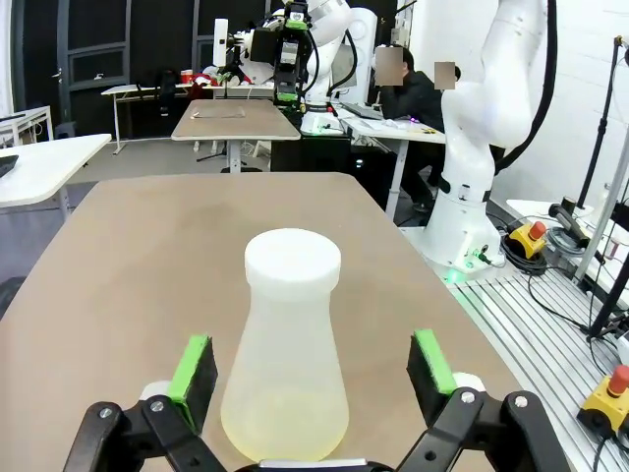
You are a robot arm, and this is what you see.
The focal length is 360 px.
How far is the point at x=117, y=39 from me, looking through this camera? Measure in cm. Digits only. 336.3
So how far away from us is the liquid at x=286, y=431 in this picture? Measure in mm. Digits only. 213
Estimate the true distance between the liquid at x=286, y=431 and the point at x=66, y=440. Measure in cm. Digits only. 19.7
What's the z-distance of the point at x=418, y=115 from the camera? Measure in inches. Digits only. 86.1
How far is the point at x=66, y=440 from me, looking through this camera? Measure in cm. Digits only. 21.6
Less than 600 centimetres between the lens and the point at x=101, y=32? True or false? true
